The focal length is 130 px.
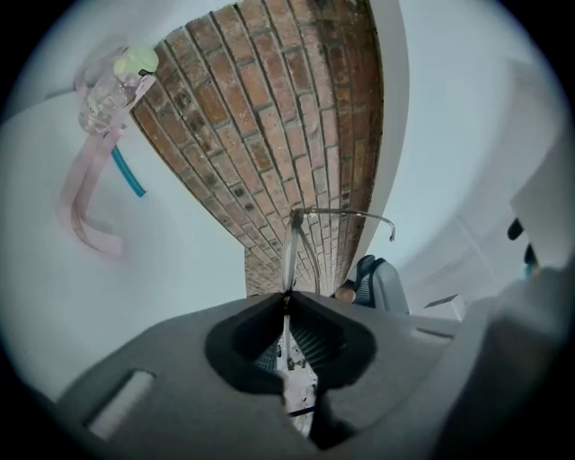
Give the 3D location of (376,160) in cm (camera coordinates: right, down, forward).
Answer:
(38.0, -29.3, 48.4)

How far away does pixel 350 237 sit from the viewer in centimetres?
99.0

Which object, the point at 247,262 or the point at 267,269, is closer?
the point at 247,262

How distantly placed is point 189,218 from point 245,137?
29.7 centimetres

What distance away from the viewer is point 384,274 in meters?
0.10

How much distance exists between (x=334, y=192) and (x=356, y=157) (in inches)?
6.90

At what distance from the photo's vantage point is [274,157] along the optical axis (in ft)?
1.30

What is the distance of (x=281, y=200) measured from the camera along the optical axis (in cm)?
53.8

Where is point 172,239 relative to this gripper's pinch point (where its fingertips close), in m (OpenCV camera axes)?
(-0.311, -0.025, 0.184)

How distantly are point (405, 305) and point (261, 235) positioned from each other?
2.071 feet

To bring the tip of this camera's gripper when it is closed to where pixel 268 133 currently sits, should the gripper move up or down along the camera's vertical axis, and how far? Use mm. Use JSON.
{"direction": "up", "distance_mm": 324}

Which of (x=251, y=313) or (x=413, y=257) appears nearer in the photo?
(x=251, y=313)

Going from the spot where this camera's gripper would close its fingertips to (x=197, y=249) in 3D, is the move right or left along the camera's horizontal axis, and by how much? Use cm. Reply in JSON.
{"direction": "left", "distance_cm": 29.0}

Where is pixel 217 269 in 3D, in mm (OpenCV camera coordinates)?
(-248, 146, 437)

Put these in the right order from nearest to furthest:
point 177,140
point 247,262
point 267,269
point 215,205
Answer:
1. point 177,140
2. point 215,205
3. point 247,262
4. point 267,269

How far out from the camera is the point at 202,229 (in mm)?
422

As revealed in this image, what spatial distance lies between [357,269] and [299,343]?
3.69 inches

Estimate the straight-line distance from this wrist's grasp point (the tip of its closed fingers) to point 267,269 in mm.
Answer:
923

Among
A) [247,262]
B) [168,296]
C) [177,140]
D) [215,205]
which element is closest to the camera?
[168,296]

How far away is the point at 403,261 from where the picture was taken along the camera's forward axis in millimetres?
1200

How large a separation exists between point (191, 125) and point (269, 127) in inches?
8.36

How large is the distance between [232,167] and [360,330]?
45.9 centimetres

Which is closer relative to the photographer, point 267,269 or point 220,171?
point 220,171

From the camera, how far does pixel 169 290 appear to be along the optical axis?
239 millimetres

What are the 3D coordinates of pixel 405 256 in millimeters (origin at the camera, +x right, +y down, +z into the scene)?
(1213, 288, 1130)

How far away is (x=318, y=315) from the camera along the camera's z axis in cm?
6.9

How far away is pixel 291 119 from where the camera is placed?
12.67 inches
